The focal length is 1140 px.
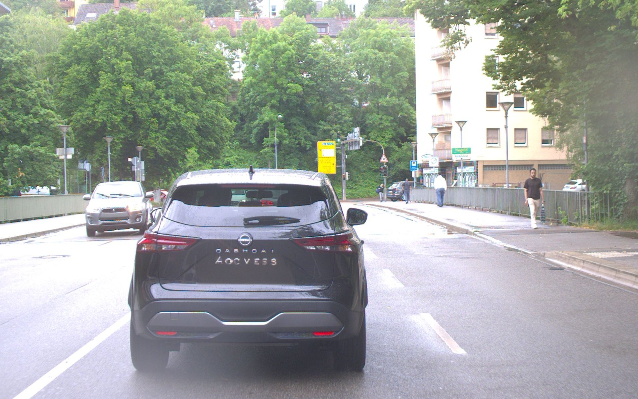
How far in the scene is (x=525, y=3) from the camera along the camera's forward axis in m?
35.1

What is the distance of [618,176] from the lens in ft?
103

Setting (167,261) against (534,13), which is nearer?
(167,261)

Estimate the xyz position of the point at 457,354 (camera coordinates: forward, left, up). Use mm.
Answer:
(10184, -1255, -1414)

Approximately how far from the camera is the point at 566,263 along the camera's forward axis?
20474 mm

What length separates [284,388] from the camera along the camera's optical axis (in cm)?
814

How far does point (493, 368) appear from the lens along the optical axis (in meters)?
9.31

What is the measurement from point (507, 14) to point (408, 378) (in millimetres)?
24080

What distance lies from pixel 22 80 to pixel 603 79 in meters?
54.7

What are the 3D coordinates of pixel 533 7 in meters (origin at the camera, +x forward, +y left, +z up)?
(33.71, -6.42, 5.54)

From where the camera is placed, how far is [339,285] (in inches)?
313

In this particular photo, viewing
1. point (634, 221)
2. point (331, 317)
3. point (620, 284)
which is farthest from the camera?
point (634, 221)

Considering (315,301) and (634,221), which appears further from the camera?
(634,221)

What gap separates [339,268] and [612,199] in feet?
80.8

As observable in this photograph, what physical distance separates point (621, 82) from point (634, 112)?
1.24 m

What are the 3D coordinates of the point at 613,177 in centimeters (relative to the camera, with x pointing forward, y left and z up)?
(3135, -817, 50)

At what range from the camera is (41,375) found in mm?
8973

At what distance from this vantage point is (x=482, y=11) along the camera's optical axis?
33.0 m

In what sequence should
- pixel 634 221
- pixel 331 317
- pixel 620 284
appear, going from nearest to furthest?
pixel 331 317 < pixel 620 284 < pixel 634 221

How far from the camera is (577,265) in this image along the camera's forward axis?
19.9 meters

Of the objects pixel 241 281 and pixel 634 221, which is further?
pixel 634 221

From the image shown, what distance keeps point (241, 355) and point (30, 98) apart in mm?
71209

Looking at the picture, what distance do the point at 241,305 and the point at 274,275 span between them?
0.32 metres
